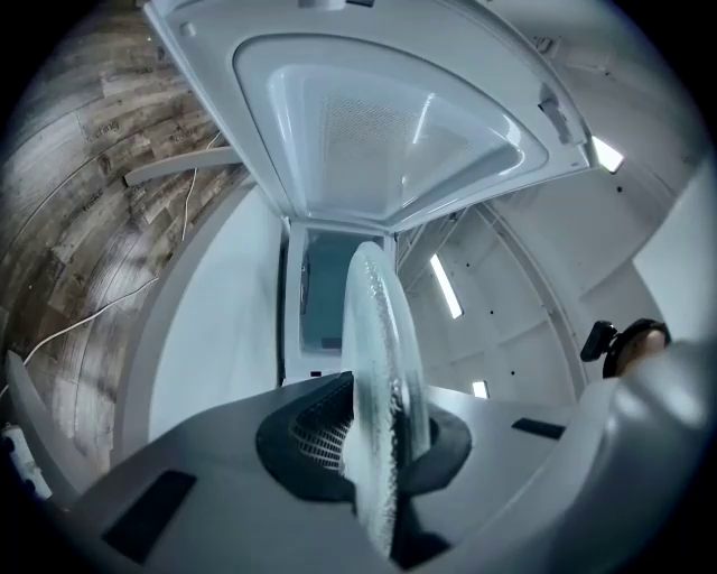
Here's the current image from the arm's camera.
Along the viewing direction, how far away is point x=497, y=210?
2.05 metres.
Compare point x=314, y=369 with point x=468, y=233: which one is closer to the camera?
Point x=314, y=369.
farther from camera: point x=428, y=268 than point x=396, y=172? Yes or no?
Yes.
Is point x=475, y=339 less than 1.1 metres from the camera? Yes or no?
No.
